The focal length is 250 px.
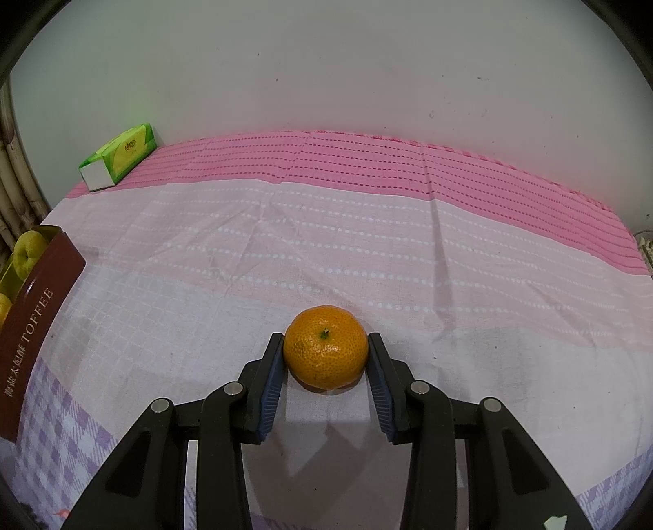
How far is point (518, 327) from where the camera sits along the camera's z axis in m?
0.123

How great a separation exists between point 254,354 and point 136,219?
208mm

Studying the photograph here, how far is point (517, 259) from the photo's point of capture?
16.3cm

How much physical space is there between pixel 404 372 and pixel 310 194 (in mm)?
172

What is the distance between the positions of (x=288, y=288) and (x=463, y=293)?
0.109 meters

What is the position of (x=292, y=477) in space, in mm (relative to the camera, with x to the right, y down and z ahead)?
(-14, 88, 84)

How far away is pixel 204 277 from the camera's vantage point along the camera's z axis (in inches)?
6.12

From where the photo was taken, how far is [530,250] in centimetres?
17.1

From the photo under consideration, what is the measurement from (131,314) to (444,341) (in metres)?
0.200

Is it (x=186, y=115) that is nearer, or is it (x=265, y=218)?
(x=265, y=218)

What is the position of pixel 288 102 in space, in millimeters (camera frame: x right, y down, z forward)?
(-50, -243, 287)

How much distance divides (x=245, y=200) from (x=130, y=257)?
0.118m

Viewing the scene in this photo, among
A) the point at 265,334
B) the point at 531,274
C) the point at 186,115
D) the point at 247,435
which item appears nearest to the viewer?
the point at 247,435

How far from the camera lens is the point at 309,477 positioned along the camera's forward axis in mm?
84

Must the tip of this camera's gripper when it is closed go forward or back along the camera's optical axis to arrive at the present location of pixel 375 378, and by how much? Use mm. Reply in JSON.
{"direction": "back", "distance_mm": 38}

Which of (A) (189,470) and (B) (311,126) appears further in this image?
(B) (311,126)

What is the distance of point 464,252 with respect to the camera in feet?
0.545

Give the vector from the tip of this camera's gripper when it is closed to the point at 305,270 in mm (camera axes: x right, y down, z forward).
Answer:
(-13, -41, 29)

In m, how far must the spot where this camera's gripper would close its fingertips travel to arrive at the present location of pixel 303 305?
0.027

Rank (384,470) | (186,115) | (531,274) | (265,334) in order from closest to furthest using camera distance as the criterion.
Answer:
(384,470) < (265,334) < (531,274) < (186,115)

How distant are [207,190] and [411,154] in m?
0.237

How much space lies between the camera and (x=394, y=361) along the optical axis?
0.097 meters

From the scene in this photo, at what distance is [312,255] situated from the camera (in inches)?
6.53

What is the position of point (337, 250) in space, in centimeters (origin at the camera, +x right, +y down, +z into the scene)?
(0.9, -1.8, 16.9)

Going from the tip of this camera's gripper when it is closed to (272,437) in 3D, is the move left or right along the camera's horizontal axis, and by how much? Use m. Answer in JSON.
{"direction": "left", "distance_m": 0.025}

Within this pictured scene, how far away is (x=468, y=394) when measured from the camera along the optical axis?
101 mm

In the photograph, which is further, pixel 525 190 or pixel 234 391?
pixel 525 190
